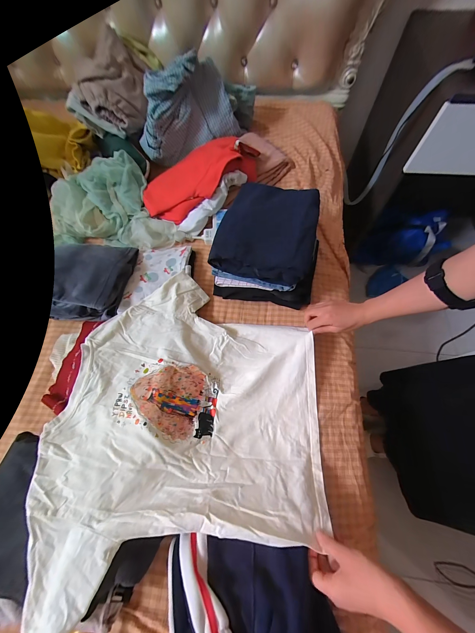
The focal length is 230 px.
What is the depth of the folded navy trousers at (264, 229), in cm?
52.9
